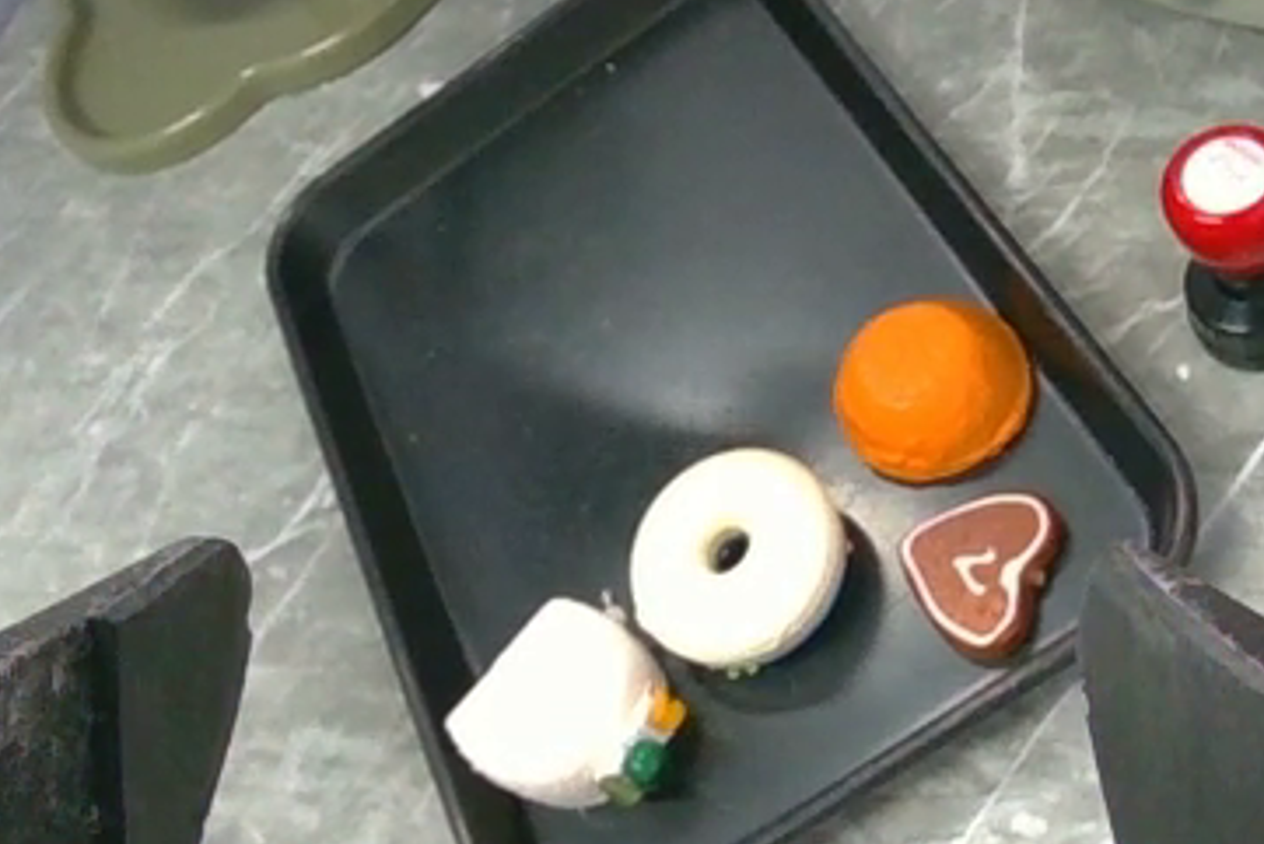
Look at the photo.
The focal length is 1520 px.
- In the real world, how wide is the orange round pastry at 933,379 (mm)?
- 60 millimetres
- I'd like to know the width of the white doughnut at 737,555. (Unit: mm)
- 67 millimetres
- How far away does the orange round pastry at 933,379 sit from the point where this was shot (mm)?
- 463 millimetres
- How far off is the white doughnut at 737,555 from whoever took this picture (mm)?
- 475 millimetres
